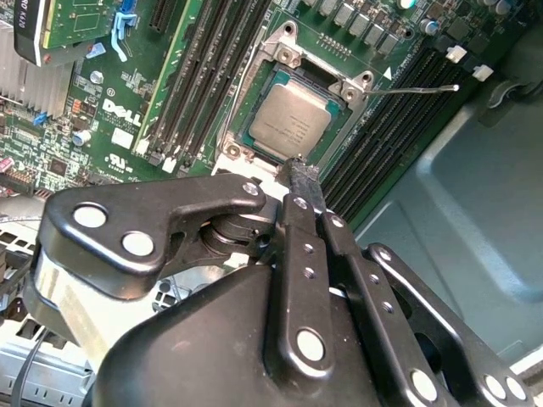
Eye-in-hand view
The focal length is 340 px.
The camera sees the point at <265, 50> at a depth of 7.8 in.
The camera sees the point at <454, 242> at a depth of 6.8 in.
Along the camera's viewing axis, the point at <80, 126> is 8.9 in out.
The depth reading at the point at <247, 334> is 2.6 in.
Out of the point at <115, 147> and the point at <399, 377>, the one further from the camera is the point at <115, 147>.
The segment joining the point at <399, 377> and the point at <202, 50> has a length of 7.6 in.
